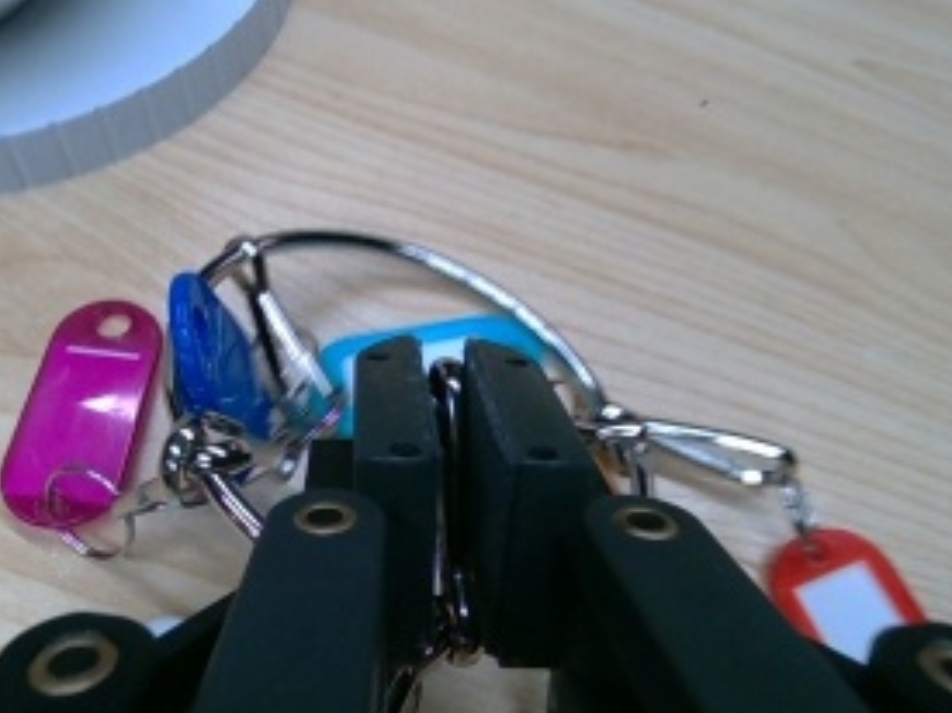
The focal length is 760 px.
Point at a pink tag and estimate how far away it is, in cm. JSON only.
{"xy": [81, 413], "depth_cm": 13.3}
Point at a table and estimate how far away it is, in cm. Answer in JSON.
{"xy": [860, 171], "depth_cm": 18.9}
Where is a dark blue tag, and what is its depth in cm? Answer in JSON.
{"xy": [209, 358], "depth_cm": 12.1}
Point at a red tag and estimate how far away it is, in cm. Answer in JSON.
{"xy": [846, 593], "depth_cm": 12.5}
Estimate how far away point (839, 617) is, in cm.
11.6
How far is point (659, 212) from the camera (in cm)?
17.7
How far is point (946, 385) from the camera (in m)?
0.161
